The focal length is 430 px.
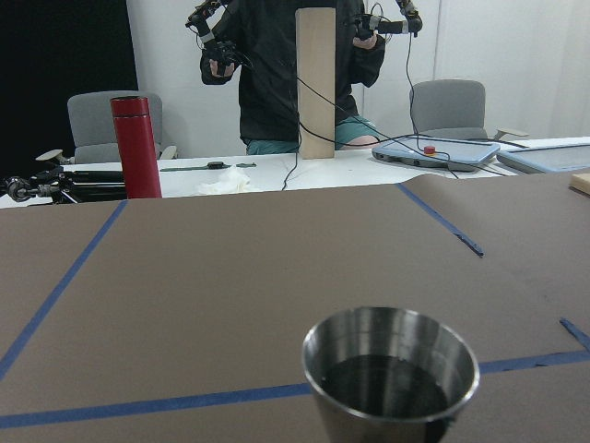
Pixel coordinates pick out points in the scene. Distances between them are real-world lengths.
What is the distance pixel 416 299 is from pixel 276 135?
1.240m

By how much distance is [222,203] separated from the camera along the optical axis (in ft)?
1.957

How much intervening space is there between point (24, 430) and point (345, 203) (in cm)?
43.1

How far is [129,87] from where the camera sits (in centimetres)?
216.7

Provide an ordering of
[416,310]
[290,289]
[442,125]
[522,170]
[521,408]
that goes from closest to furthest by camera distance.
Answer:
[521,408]
[416,310]
[290,289]
[522,170]
[442,125]

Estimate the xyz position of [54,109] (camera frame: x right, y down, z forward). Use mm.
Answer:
(-1192, -567, 2119)

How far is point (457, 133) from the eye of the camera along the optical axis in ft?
7.358

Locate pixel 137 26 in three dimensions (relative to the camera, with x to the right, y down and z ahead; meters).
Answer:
(-0.797, -0.999, 2.163)

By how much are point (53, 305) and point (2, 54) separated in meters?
2.175

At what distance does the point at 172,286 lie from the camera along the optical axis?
0.390 meters

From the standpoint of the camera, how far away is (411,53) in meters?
2.460

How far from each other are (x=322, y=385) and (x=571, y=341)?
0.258 meters

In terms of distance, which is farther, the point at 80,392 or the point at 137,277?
the point at 137,277

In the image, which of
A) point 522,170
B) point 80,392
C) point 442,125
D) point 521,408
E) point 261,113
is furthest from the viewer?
point 442,125

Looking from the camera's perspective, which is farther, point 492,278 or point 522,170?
point 522,170

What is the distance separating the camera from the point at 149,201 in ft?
2.008

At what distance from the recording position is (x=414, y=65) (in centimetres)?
248.8

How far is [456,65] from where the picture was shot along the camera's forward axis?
2.528 meters

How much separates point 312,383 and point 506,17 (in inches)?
115.48

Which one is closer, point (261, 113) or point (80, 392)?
point (80, 392)

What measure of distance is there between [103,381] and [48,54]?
2239mm

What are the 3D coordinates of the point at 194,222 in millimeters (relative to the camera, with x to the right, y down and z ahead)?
(-124, -1, 530)

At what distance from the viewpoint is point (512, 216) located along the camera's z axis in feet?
1.716
